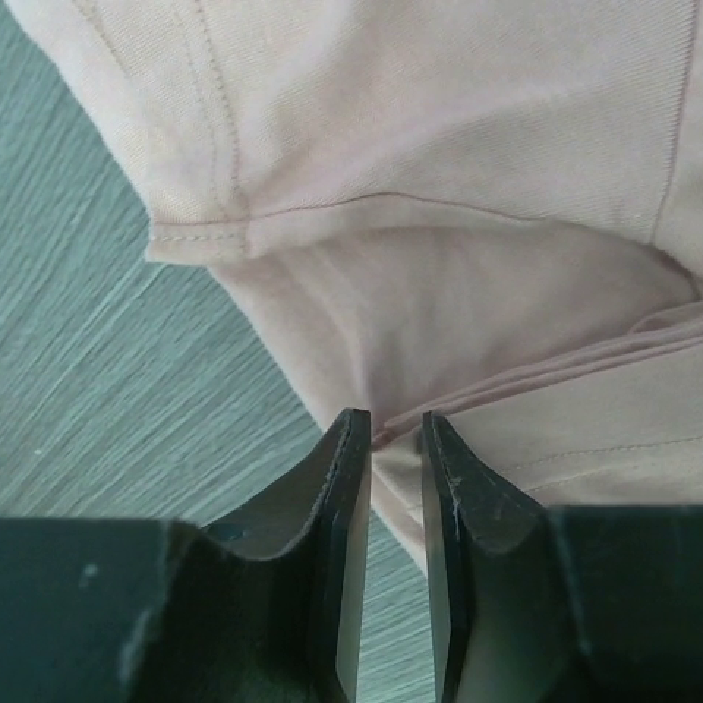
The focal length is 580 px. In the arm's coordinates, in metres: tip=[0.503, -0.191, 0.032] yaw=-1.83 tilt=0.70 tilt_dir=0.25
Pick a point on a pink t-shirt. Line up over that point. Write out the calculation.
Pink t-shirt: pixel (522, 192)
Spot straight below the gripper: (401, 418)
Error right in the image ~ 0.031 m
Error up in the image ~ 0.058 m
Image right, in the arm's axes = (cos(yaw), sin(yaw)) = (cos(-1.83), sin(-1.83)) = (-0.256, -0.967)
Image up, in the arm's axes = (-sin(yaw), cos(yaw)) = (0.967, -0.256)
Move = error right * image right + error up * image up = 0.031 * (-0.256, -0.967) + 0.058 * (0.967, -0.256) = (0.048, -0.045) m
Target = tip + move = (0.503, -0.191) + (0.048, -0.045) = (0.551, -0.236) m
Distance to move = sqrt(0.048**2 + (-0.045)**2) = 0.066 m
Already lined up (within 0.02 m)? 0.066 >= 0.02, so no
